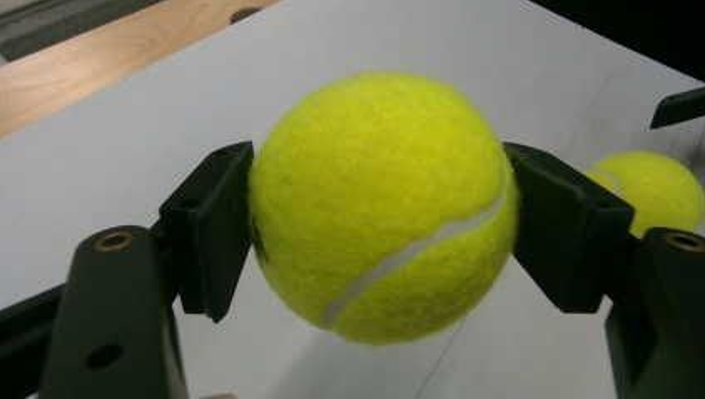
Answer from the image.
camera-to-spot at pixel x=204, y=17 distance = 36.9 cm.
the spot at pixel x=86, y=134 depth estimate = 24.8 cm.
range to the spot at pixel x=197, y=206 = 7.3 cm.
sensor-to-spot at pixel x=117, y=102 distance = 26.6 cm.
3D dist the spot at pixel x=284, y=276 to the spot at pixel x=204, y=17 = 38.8 cm.
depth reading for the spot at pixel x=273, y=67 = 30.5 cm.
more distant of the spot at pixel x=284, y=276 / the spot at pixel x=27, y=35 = The spot at pixel x=27, y=35.
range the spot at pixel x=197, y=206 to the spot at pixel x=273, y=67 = 26.0 cm.
